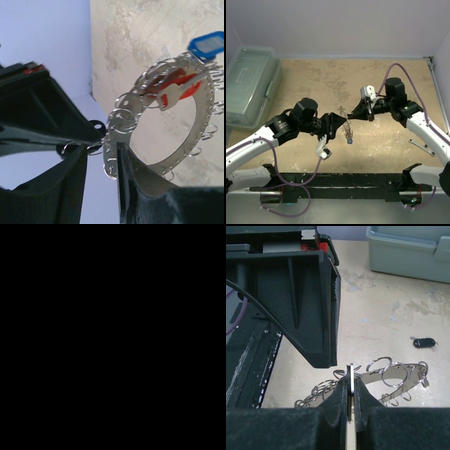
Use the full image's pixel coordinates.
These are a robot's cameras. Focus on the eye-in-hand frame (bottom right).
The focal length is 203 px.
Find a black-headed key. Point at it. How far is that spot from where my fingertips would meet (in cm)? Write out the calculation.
Where the fingertips would meet: pixel (351, 376), depth ≈ 14.8 cm
Black-headed key: pixel (424, 342), depth ≈ 44.5 cm
Ahead = object depth − fingertip depth = 44.5 − 14.8 = 29.7 cm
Right of the fingertips ≈ 15.7 cm
Down from the fingertips ≈ -2.2 cm
Distance = √(ahead² + right² + down²) = √(29.7² + 15.7² + (-2.2)²) = 33.7 cm
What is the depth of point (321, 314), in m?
0.15
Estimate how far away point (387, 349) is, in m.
0.44
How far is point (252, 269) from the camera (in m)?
0.15
